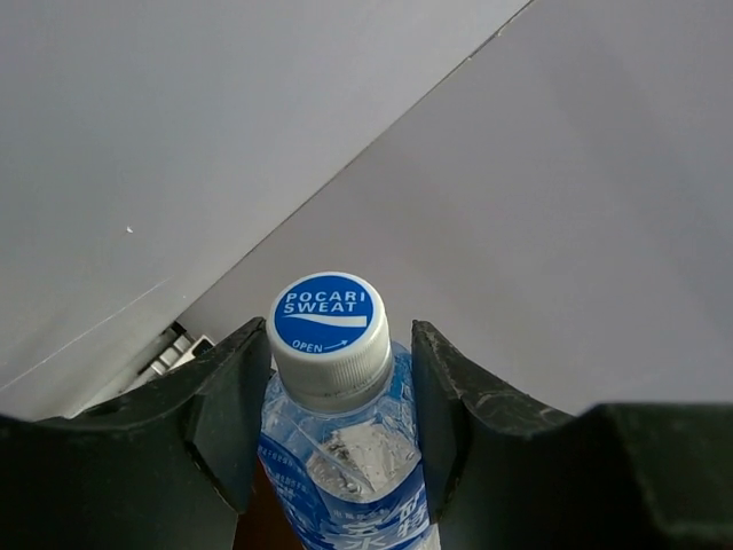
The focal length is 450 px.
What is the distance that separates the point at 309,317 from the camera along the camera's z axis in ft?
0.430

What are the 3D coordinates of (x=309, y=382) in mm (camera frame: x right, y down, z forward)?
(-14, 29, 127)

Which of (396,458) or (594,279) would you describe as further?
(594,279)

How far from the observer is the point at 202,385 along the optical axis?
8.9cm

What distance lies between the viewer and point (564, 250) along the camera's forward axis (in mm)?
440

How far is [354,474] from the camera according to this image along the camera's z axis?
0.135 metres

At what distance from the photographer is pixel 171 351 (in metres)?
0.587

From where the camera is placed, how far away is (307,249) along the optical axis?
0.509 m

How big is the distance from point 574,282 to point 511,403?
420 mm

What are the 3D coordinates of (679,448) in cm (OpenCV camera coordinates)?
(2.3, 1.2, 3.2)

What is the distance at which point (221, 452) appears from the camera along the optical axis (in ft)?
0.293

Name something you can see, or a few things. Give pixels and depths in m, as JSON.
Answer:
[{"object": "blue-label bottle", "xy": [338, 430], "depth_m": 0.136}]

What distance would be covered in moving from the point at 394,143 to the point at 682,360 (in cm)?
37.2

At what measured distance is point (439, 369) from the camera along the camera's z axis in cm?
9.8

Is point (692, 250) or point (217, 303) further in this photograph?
point (217, 303)

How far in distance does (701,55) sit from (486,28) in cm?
17.0

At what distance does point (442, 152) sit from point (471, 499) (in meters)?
0.398

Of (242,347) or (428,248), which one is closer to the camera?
(242,347)
